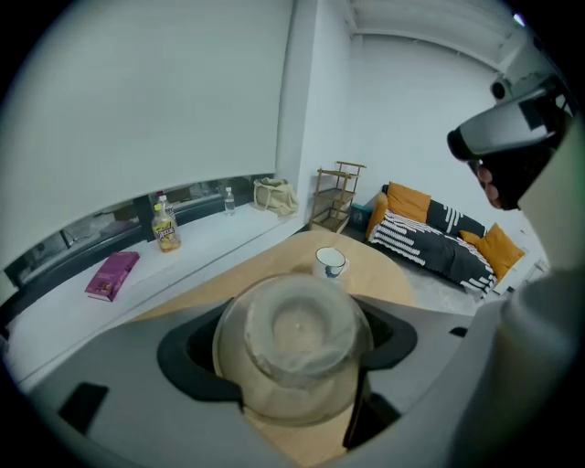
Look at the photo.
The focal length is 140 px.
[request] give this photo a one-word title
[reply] gripper
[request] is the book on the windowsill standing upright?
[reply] no, the book is lying flat on the windowsill.
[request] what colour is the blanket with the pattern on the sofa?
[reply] it's black and white.
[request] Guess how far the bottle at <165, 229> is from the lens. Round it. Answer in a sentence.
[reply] The distance between the lens and the bottle at <165, 229> is 45 cm.
